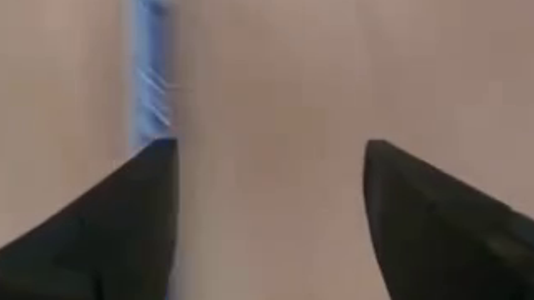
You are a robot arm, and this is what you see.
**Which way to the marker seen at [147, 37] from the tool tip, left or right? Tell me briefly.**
Hmm, left.

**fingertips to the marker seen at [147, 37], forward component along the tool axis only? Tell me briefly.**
Looks like 6.6 cm.

